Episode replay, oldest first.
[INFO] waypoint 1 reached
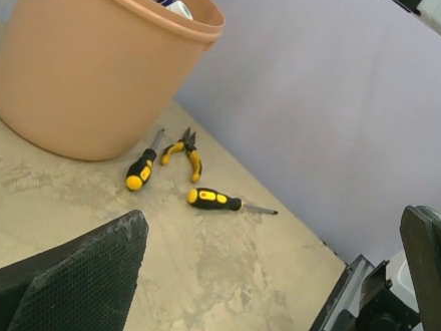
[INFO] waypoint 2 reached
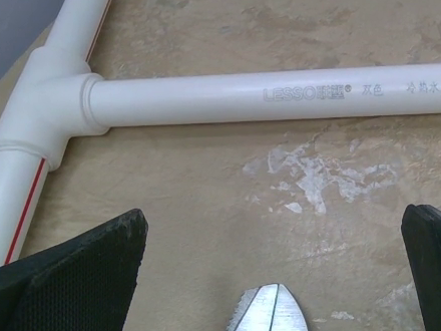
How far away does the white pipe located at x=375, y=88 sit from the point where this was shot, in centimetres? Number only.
20.0

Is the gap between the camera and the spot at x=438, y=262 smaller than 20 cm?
yes

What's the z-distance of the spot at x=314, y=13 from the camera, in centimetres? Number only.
27.4

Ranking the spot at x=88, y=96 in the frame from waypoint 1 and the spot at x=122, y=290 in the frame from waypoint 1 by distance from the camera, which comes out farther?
spot at x=88, y=96 in the frame from waypoint 1

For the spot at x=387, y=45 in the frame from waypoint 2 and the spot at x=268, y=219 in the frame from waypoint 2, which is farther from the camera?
spot at x=387, y=45 in the frame from waypoint 2

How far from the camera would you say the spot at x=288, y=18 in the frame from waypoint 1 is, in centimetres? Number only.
81.9

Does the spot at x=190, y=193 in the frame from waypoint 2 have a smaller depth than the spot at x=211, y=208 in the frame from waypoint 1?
yes

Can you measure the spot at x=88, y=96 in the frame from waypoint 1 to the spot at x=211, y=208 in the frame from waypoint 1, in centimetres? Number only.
25.3

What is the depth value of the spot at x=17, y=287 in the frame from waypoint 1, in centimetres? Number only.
8.9

